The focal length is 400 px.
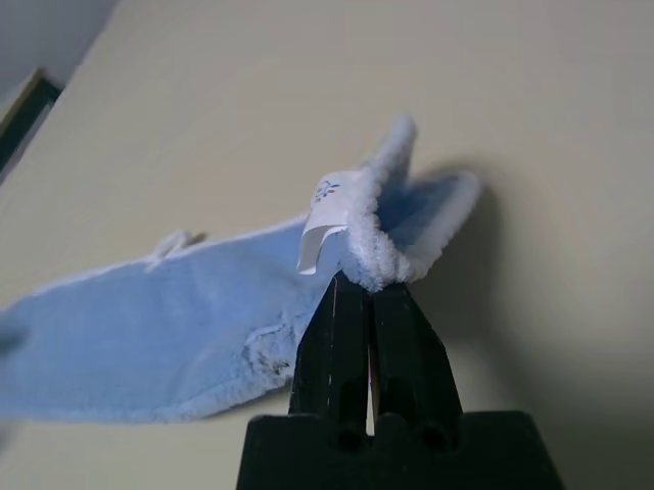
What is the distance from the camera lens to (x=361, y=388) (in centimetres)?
8.1

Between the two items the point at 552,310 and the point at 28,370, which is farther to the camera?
the point at 28,370

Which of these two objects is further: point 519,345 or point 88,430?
point 88,430

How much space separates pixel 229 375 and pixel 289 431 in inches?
5.15

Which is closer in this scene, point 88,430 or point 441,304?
point 441,304

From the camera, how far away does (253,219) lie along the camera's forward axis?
0.920 feet

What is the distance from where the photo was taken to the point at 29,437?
0.973ft

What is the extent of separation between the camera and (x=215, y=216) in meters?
0.31

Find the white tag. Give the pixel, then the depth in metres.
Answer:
[325, 214], 0.136 metres

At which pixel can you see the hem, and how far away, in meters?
(380, 256), 0.114 meters

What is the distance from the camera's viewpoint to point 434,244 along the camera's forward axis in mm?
135

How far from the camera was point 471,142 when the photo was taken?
0.21 metres

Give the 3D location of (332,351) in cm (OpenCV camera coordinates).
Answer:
(0.2, 2.3, 8.6)

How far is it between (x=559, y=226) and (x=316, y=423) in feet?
0.48

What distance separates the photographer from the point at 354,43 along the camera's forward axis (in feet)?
1.09

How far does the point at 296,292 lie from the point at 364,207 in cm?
7.3

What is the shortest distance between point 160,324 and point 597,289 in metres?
0.21

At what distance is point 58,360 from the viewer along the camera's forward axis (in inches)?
11.76

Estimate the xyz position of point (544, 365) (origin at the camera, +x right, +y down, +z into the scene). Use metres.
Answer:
(0.081, 0.044, 0.145)
